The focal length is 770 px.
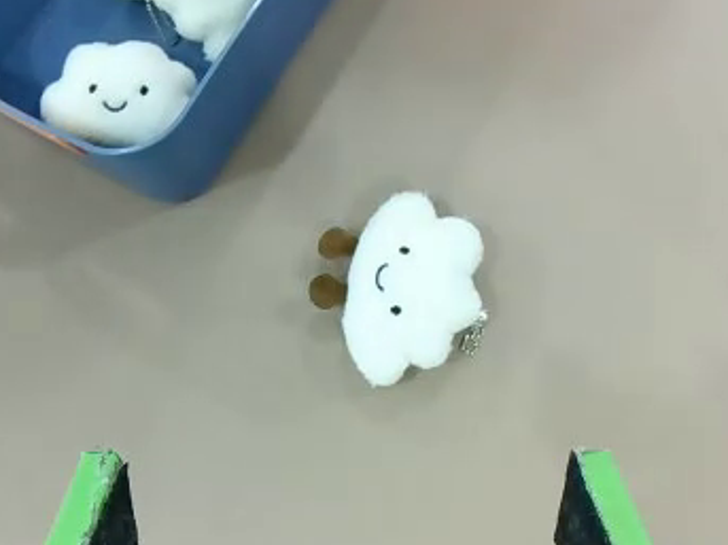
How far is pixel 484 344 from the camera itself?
43.0 centimetres

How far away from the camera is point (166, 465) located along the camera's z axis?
41.9cm

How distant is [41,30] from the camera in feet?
1.612

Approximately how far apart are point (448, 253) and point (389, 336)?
5.4cm

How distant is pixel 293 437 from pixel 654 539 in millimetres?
213

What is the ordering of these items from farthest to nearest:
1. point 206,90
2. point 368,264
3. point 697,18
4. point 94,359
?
1. point 697,18
2. point 94,359
3. point 368,264
4. point 206,90

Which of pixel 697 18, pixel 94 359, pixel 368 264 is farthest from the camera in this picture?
pixel 697 18

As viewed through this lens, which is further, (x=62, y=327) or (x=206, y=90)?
(x=62, y=327)

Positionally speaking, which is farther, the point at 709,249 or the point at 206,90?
the point at 709,249

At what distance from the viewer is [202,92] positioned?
37.6cm

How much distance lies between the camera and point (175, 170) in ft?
1.335

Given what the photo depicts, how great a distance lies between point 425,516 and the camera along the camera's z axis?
40.6 cm

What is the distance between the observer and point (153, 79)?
41.9 centimetres

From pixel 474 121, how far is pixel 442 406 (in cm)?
17.4

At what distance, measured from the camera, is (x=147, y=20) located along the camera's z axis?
489mm

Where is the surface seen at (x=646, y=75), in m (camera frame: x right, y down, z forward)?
(0.185, -0.128, 0.470)

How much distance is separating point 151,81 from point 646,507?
369mm

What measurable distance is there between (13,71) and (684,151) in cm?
44.9

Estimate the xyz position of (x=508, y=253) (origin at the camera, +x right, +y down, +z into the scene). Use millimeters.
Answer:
(84, -11, 443)

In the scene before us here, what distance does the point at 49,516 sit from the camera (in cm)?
41.4

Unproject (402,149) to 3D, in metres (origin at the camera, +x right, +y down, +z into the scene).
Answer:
(0.023, -0.074, 0.463)

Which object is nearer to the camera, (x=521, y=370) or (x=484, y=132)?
(x=521, y=370)

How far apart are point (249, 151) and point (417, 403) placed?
183mm
